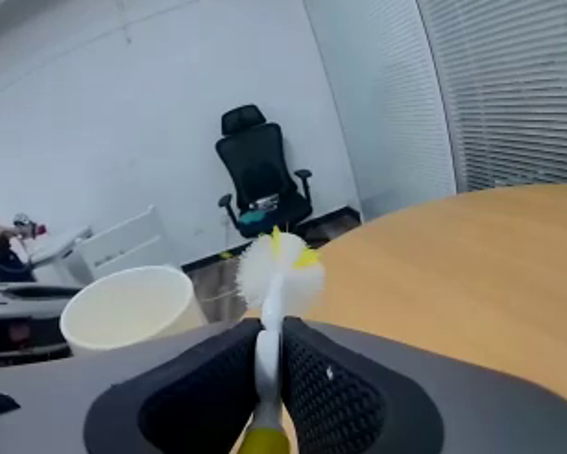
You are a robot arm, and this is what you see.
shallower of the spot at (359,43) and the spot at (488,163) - the spot at (488,163)
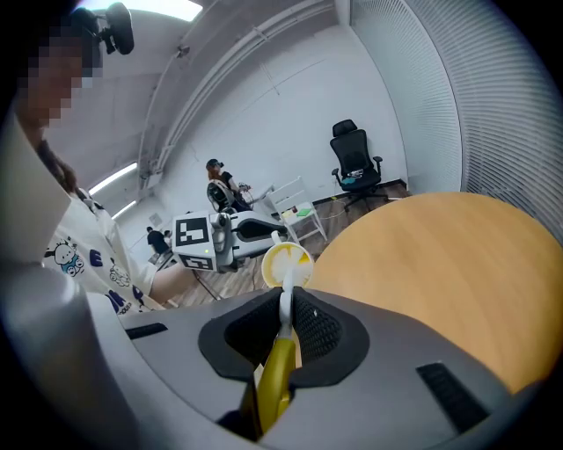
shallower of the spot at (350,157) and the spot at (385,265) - the spot at (385,265)
